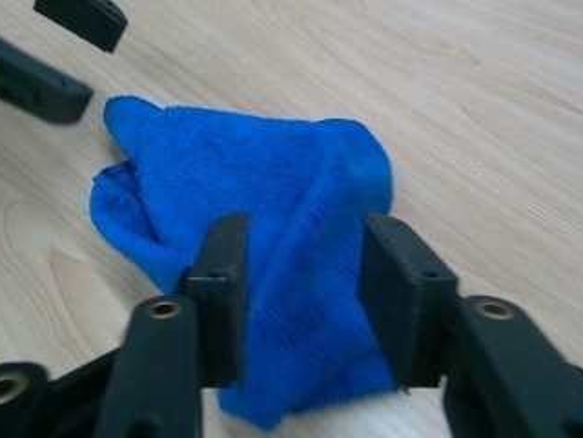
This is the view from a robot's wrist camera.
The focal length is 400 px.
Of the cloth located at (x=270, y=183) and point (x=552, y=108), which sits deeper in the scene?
point (x=552, y=108)
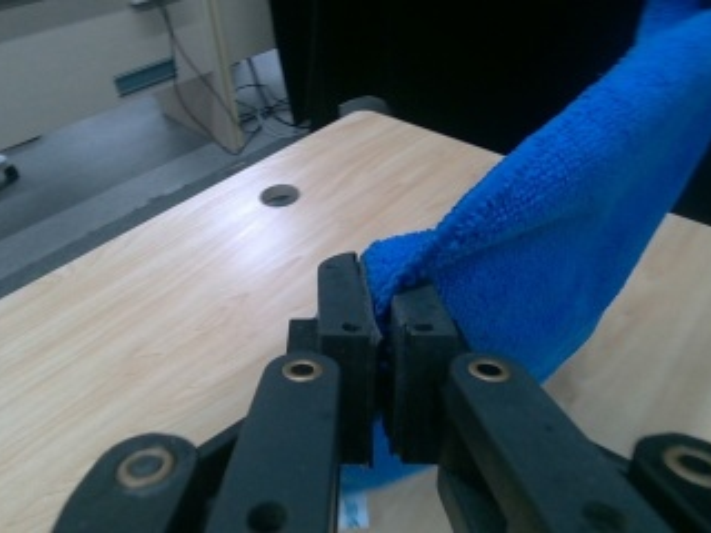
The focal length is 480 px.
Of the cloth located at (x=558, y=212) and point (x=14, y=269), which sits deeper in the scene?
point (x=14, y=269)
